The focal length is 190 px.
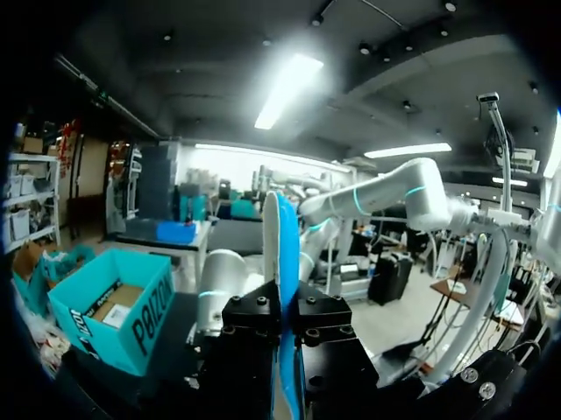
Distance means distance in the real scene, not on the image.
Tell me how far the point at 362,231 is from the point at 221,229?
6.060 feet

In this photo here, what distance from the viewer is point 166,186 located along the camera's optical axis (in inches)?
55.64

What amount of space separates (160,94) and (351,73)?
3931 millimetres

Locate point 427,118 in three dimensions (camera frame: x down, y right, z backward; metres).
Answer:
(-1.950, 2.742, -2.508)

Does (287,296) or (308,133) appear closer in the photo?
(287,296)

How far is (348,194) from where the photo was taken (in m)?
0.545

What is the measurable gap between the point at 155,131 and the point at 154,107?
105.3 centimetres

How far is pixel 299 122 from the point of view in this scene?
3.909 m

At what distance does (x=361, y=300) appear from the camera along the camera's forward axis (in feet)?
6.567

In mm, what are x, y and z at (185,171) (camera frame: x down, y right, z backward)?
(-1328, -3002, -4665)

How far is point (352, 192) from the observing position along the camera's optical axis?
0.532 metres

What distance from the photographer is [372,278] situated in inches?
80.82

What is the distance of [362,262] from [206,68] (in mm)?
3740

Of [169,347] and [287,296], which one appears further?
[169,347]

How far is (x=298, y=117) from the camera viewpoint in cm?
375.9

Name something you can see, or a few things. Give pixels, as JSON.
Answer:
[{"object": "insole", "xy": [282, 244]}]

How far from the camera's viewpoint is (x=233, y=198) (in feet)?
15.062

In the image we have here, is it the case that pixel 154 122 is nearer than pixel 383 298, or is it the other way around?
pixel 383 298
